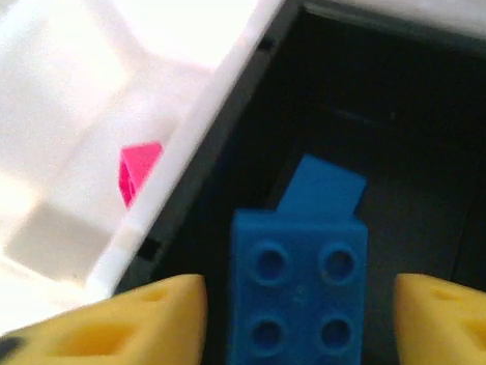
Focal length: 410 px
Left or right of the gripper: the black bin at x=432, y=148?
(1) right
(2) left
(1) right
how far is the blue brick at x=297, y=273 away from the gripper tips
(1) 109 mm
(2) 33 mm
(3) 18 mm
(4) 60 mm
(3) 18 mm
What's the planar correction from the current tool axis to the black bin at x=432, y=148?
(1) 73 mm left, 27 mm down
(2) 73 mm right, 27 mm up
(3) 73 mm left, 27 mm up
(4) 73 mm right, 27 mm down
(4) 73 mm right, 27 mm down
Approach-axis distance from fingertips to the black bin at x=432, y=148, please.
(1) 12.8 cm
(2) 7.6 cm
(1) 12.8 cm
